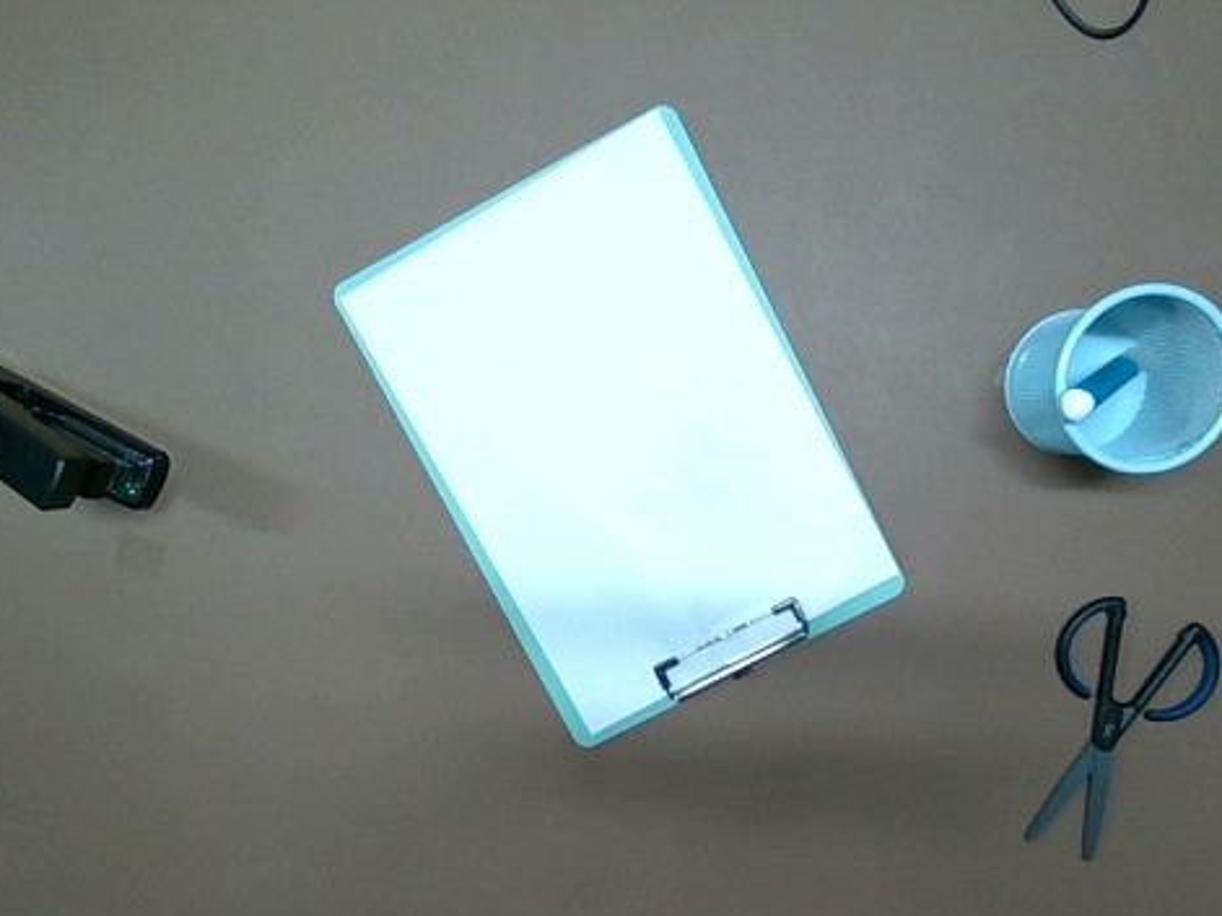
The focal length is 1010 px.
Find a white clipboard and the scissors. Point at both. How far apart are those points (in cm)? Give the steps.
White clipboard: at (579, 356), depth ≈ 58.1 cm
Scissors: at (1111, 714), depth ≈ 60.3 cm
Gap in the image plane ≈ 38.1 cm
Depth gap = 60.3 - 58.1 = 2.2 cm
Distance = √(gap in the image plane² + depth gap²) = √(38.1² + 2.2²) = 38.2 cm
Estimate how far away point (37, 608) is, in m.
0.618
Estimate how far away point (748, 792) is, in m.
0.623
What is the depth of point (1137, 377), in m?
0.558
